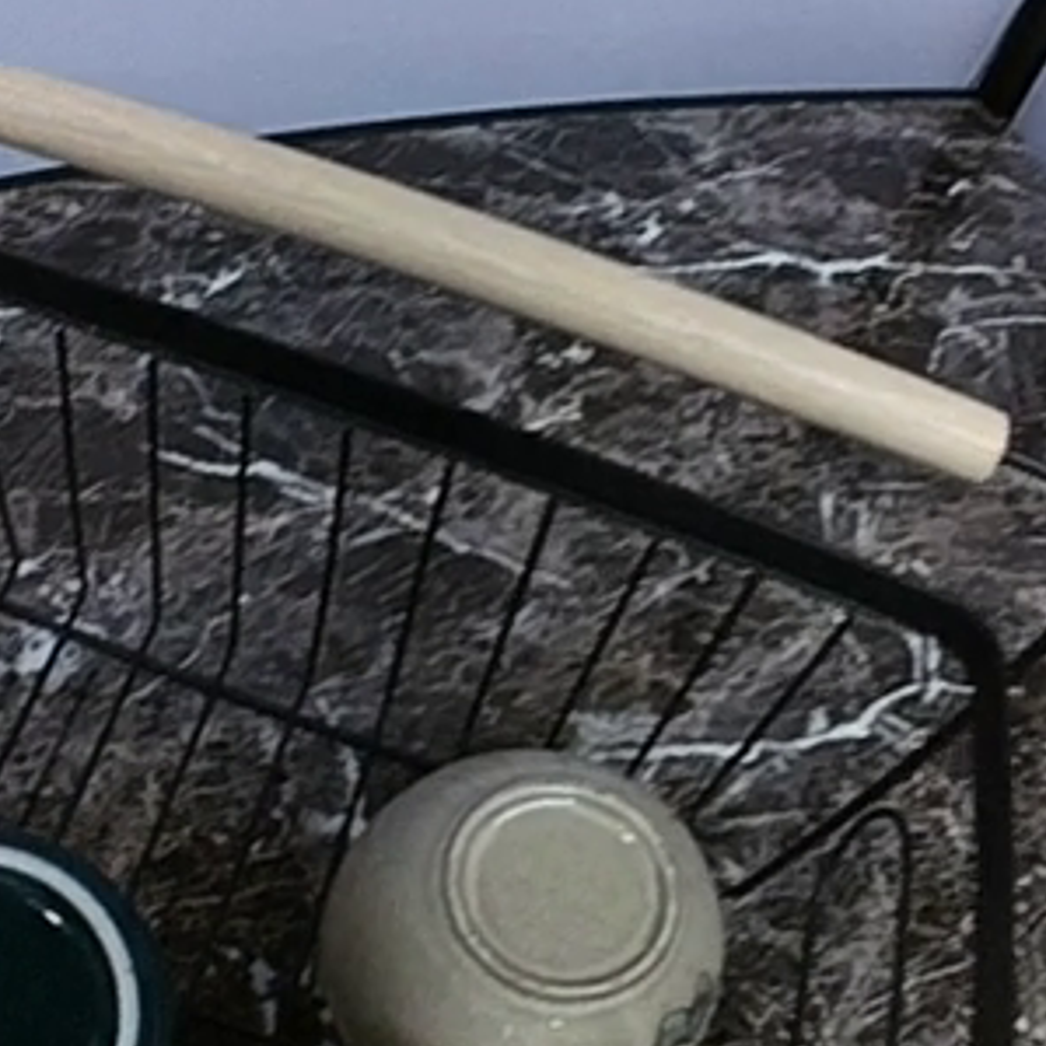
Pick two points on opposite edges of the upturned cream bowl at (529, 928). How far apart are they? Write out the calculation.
Physical size ≈ 10.1 cm
Edge pixels: (351, 849), (711, 1014)
Apparent size = √((711 − 351)² + (1014 − 849)²) = 396 px
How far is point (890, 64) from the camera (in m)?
0.813
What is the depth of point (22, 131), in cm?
23.7
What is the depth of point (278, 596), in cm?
40.8
